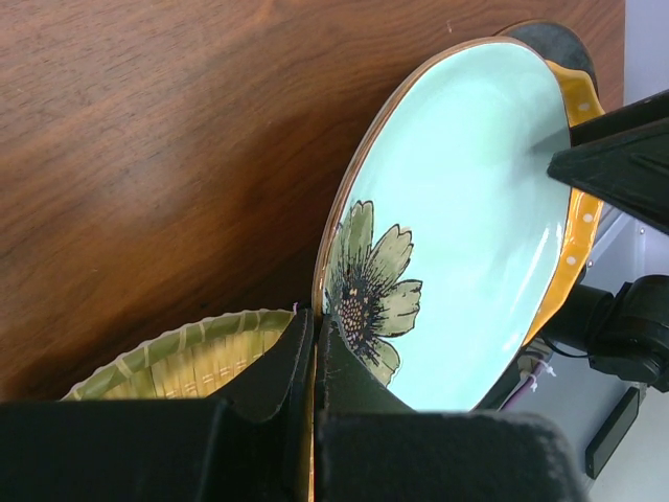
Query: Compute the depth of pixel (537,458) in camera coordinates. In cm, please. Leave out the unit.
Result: 3.1
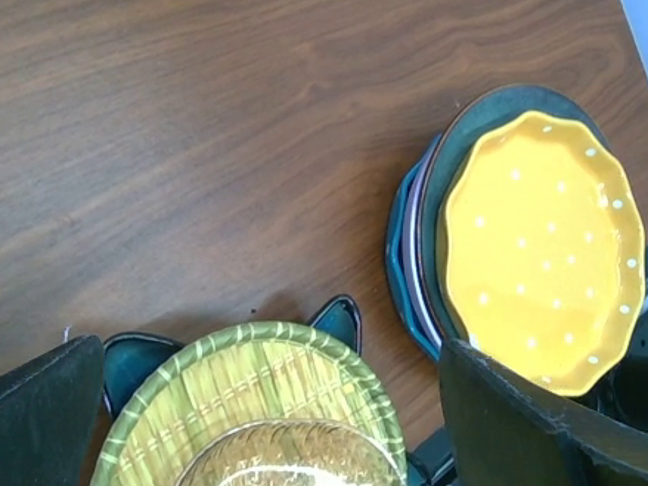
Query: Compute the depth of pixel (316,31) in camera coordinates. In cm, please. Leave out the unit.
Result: 39.6
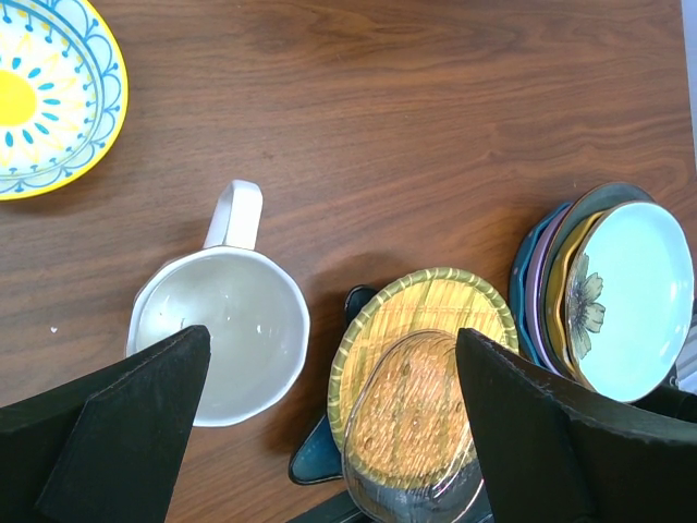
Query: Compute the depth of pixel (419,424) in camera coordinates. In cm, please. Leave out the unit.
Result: 34.0
